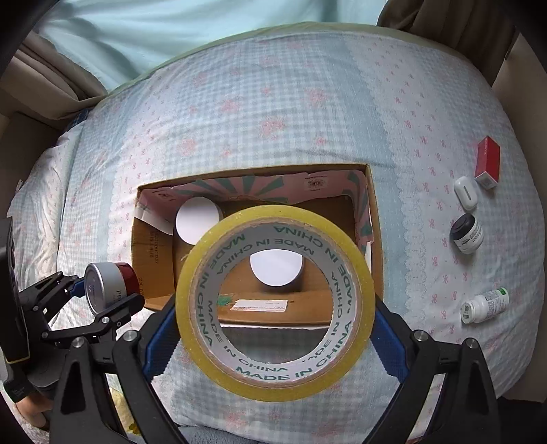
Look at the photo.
Taking depth into account, the bed at pixel (307, 101) and the yellow tape roll at pixel (273, 304) are 35 cm apart.
Taking depth into account, the surface at (229, 62) and the surface at (318, 276) are 52 cm apart.
Taking depth into account, the surface at (202, 329) and the surface at (282, 95) are 41 cm apart.
Taking depth into account, the surface at (448, 196) and the surface at (257, 244) are 35 cm apart.
